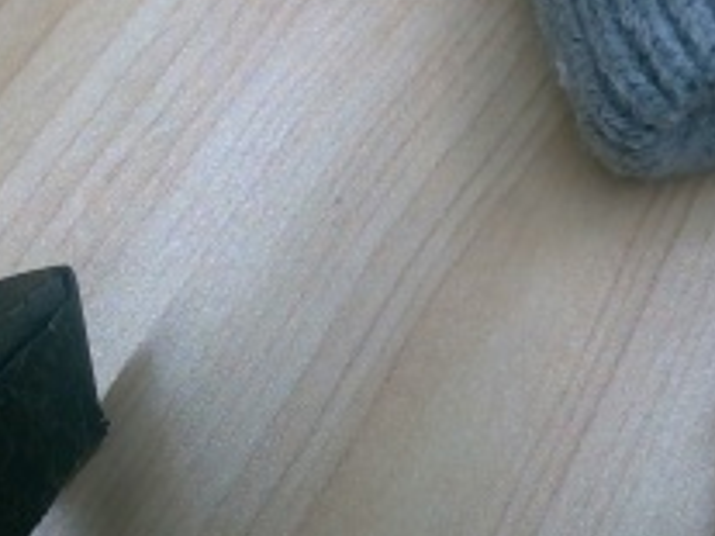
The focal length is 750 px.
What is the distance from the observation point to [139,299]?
0.338 ft

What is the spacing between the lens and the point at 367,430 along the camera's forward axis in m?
0.094

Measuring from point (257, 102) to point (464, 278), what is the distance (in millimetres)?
41

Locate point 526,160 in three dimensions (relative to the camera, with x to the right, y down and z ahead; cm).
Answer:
(2.5, -1.6, 10.9)

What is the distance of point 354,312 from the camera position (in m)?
0.101

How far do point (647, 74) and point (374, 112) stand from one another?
0.133 feet

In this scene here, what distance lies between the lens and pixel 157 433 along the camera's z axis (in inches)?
3.76

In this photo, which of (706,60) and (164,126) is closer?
(706,60)

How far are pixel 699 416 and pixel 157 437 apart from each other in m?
0.069

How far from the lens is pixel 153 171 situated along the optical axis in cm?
11.1

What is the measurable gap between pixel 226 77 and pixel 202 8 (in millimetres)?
14

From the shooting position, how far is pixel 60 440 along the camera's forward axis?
7.7 centimetres

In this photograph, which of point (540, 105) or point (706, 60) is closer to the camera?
point (706, 60)

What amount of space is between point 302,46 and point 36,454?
0.073m

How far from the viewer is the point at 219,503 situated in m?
0.092

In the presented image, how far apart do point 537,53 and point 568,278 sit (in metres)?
0.038

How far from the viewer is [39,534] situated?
9.1cm

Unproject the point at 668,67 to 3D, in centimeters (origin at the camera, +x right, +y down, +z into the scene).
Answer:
(3.6, -2.3, 8.5)

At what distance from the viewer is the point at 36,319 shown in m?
0.075

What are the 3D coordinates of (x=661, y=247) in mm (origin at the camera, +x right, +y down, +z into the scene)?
(43, -3, 102)
